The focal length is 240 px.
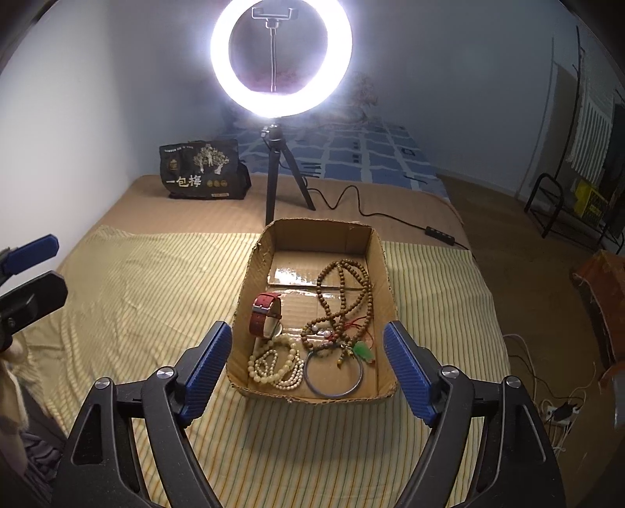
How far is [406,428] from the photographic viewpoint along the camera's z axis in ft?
0.69

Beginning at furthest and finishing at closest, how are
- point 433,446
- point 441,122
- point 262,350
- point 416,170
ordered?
point 441,122
point 416,170
point 262,350
point 433,446

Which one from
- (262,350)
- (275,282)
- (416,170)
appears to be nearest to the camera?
(262,350)

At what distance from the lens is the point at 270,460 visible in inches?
7.38

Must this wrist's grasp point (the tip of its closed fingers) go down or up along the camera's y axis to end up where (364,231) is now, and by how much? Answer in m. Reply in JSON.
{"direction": "up", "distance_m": 0.082}

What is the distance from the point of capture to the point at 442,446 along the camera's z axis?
4.3 centimetres

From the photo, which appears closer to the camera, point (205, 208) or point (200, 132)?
point (205, 208)

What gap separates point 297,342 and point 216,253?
0.23m

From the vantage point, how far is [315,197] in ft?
1.82

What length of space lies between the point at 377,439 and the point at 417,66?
5.813 ft

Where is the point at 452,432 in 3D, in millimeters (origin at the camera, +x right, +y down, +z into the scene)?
(42, 50, 47)

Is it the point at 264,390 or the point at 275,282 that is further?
the point at 275,282

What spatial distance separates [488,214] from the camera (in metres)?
1.18

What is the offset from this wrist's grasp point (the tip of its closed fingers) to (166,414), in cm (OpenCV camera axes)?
(-4.4, 1.1, -7.6)

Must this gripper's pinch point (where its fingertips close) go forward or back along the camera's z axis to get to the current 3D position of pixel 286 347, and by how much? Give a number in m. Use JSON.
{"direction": "forward", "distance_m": 0.155}

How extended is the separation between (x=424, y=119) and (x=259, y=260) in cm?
159.5

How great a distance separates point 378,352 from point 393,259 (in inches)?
7.27

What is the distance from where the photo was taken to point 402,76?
1120 mm

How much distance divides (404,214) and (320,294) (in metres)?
0.31

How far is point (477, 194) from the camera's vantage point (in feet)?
4.45

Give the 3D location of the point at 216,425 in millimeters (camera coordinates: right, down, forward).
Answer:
(-104, 188, 212)

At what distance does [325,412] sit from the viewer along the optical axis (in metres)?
0.23

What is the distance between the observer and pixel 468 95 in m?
1.07

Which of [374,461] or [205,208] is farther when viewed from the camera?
[205,208]

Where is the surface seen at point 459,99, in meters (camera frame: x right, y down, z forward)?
(1.019, -1.083, 1.106)

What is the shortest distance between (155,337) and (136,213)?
407mm

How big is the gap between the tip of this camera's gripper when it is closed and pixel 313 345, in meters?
0.17
